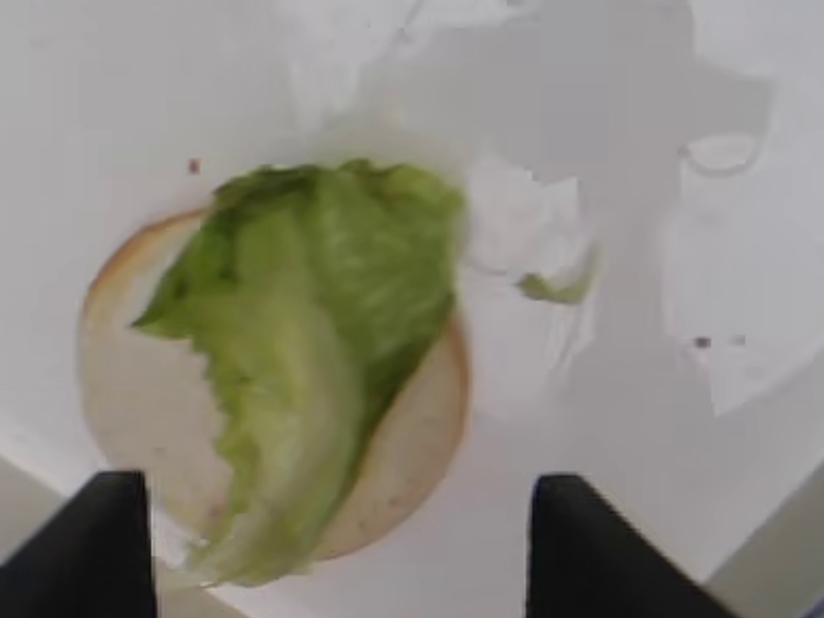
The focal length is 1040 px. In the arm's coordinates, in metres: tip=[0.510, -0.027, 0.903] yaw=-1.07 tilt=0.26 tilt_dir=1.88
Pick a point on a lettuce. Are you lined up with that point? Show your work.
Lettuce: at (309, 288)
Going straight down, the gripper lands at: (465, 264)
Error right in the picture: about -0.030 m
Error up in the picture: about -0.002 m
Picture right, in the arm's axes = (cos(yaw), sin(yaw)) = (cos(-1.07), sin(-1.07)) = (0.480, -0.877)
Picture up, in the arm's axes = (-sin(yaw), cos(yaw)) = (0.877, 0.480)
Move = error right * picture right + error up * picture up = -0.030 * (0.480, -0.877) + (-0.002) * (0.877, 0.480) = (-0.016, 0.025) m
New position = tip + move = (0.510, -0.027) + (-0.016, 0.025) = (0.494, -0.002) m
Distance to move = sqrt((-0.016)^2 + 0.025^2) = 0.030 m
Lined up (within 0.02 m)? 0.030 >= 0.02, so no
